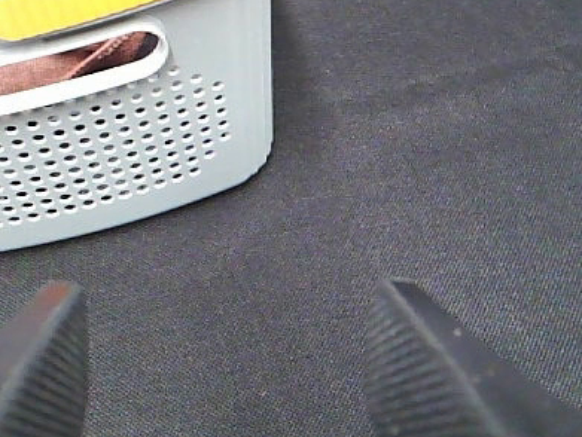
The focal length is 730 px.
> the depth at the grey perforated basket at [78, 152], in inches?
14.2
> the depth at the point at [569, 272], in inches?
16.2
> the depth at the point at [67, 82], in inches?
12.7
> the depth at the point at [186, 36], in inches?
12.8
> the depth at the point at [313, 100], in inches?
19.2
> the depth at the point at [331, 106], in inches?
19.1
